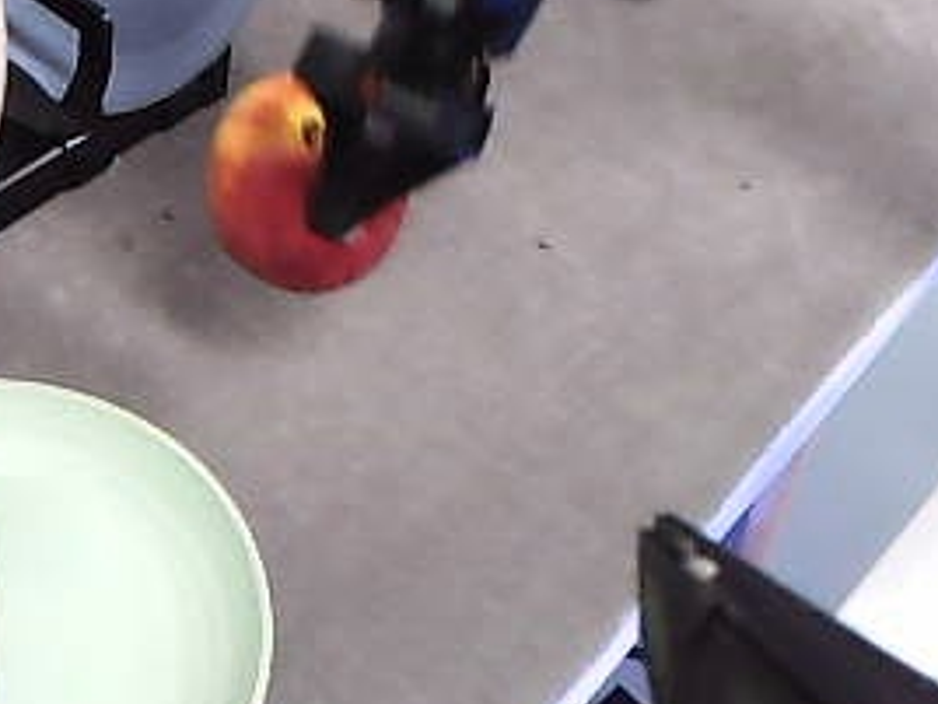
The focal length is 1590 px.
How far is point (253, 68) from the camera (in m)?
0.764
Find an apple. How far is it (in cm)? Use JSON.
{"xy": [267, 145], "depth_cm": 56.8}
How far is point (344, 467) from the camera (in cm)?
60.8
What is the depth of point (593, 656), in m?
0.564
